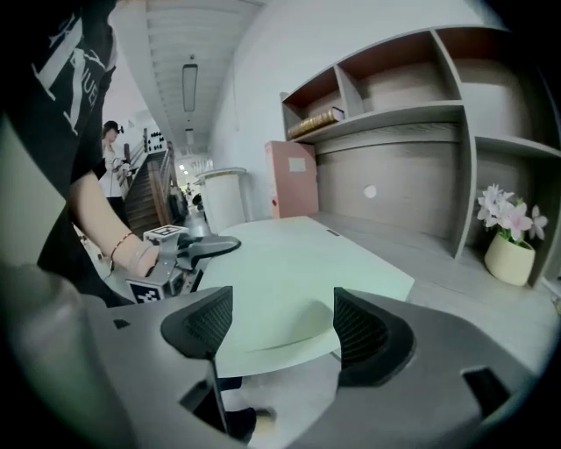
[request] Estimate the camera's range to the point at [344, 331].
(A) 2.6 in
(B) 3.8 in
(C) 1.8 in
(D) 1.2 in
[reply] A
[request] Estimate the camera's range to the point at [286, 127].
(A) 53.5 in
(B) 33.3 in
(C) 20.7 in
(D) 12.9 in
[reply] C
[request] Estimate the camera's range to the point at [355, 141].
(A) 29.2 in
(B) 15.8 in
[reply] B
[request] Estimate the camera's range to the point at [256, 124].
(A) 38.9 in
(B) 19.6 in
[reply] A
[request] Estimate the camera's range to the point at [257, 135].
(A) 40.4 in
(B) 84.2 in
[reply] A
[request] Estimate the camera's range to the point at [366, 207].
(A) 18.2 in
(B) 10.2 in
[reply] A
